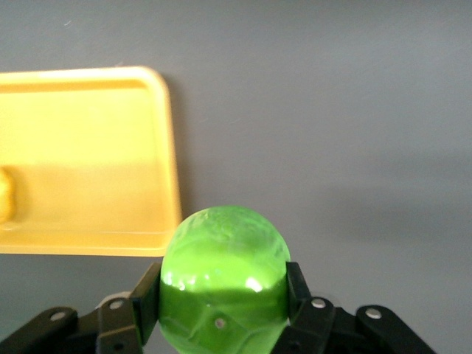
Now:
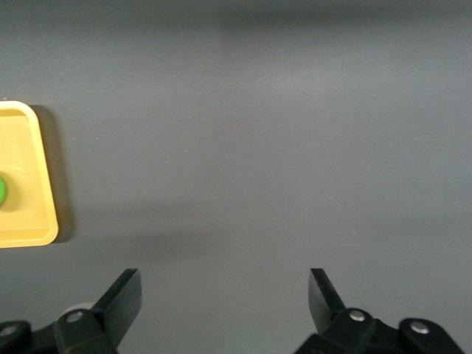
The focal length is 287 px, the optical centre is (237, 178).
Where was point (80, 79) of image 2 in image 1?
[219, 35]
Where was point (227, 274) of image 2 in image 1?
[381, 304]
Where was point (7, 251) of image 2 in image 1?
[108, 256]
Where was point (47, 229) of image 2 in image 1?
[158, 235]
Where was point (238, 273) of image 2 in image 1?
[396, 304]
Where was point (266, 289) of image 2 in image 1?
[430, 326]
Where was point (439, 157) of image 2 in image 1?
out of view
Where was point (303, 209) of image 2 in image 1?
out of view
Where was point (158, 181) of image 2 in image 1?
[309, 182]
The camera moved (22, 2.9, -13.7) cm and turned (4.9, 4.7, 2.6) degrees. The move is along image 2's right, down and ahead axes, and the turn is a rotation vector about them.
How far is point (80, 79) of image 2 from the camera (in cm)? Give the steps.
In image 1: (219, 35)
Lens distortion: small
With the camera's turn undone = (219, 35) rotated by (-4.9, -4.7, -2.6) degrees = (191, 65)
Shift in x = 191 - 80 = 111 px
Pixels from centre = 191 - 237 = -46 px
Depth = (focal length · move right - pixels from centre · move ahead) / shift = (287 · 22 - (-46) · (-13.7)) / 111 = (6314 - 630.2) / 111 = 5683.8 / 111 = 51.2 cm
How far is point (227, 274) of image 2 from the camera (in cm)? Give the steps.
In image 1: (381, 304)
Lens distortion: small
With the camera's turn undone = (381, 304) rotated by (-4.9, -4.7, -2.6) degrees = (364, 323)
Shift in x = 364 - 227 = 137 px
Pixels from centre = 364 - 237 = 127 px
Depth = (focal length · move right - pixels from centre · move ahead) / shift = (287 · 22 - 127 · (-13.7)) / 137 = (6314 - (-1739.9)) / 137 = 8053.9 / 137 = 58.8 cm
